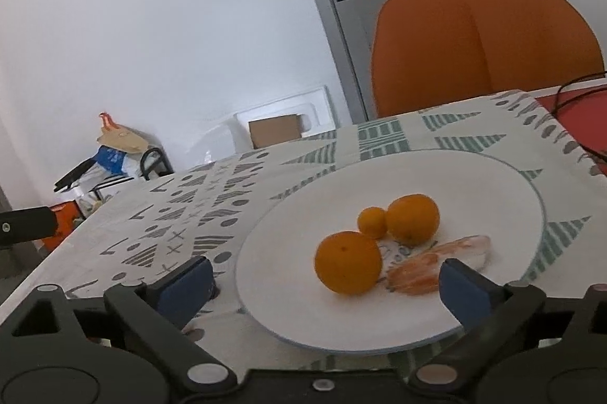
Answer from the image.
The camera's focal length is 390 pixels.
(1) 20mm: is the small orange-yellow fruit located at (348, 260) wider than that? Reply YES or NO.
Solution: YES.
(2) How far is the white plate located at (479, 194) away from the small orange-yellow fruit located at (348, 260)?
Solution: 111mm.
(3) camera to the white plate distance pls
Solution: 271mm.
